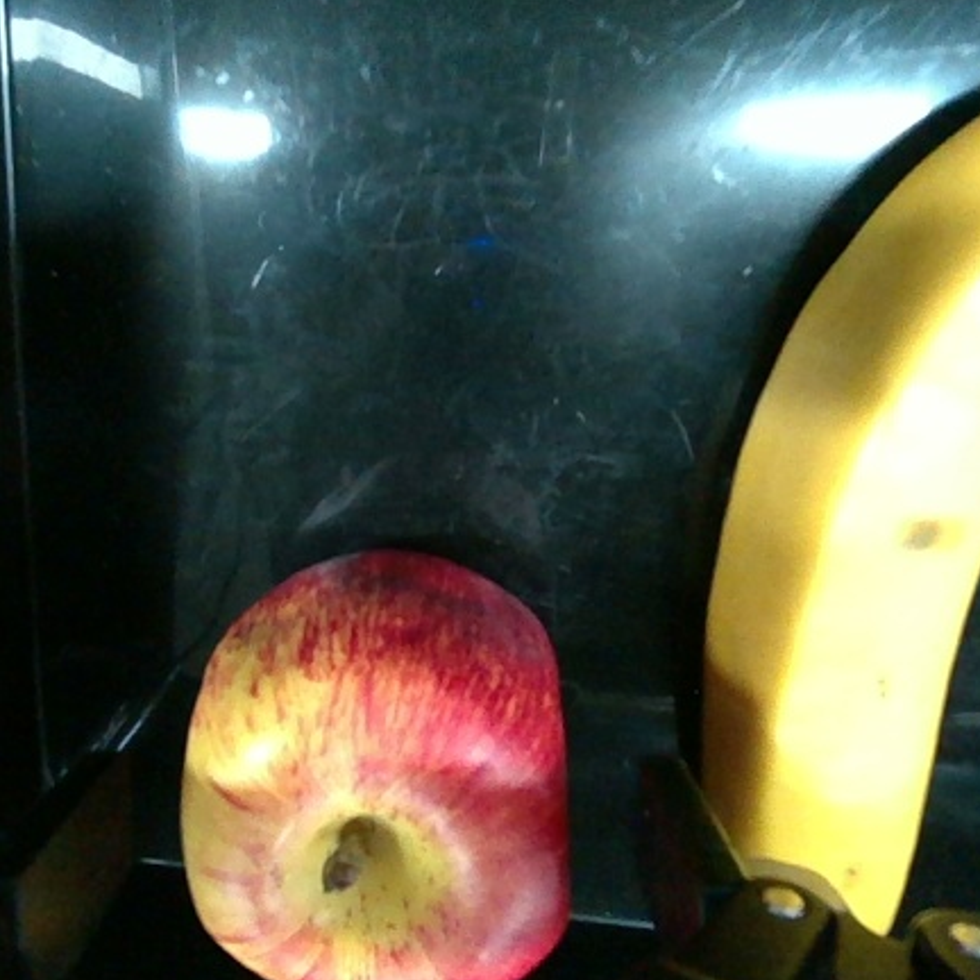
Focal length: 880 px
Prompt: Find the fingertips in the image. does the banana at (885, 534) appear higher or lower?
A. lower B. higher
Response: B

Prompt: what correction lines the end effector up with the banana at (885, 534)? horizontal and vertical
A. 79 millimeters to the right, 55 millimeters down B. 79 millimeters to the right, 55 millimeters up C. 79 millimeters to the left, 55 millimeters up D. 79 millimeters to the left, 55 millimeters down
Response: B

